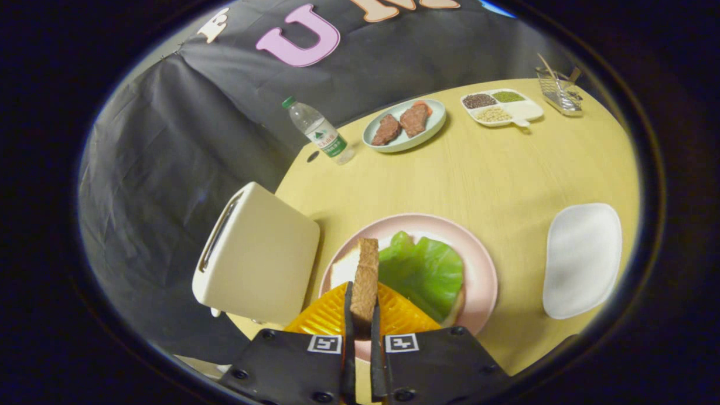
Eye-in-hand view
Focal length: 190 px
the depth at the point at (422,181) (millimeters)? 287 millimetres
What is the direct line distance between the point at (402,224) and the point at (341,191) (millimeters)? 190 millimetres
I'm trying to figure out if the point at (341,191) or the point at (320,242) is closer to the camera. Which? the point at (320,242)
Check whether the distance from the camera to the point at (374,91) exceeds 280 millimetres. Answer yes or no. yes
distance the point at (389,176) and the point at (409,159)
Give it in millimeters. 53 millimetres
How far away from the viewer does the point at (389,176) sit (millimeters)? 337 millimetres
